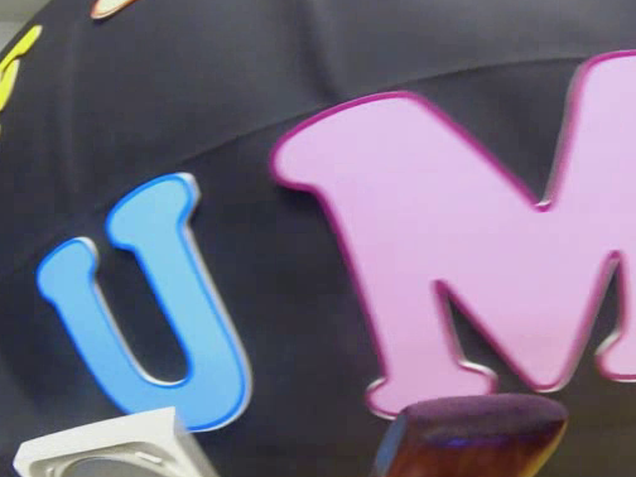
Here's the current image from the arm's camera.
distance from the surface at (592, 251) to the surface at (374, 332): 0.184 metres
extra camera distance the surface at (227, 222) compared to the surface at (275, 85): 0.047 metres
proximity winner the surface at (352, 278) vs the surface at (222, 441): The surface at (352, 278)
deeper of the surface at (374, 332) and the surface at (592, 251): The surface at (374, 332)
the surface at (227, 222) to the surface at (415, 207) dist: 0.156 metres
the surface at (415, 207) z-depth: 0.276 metres
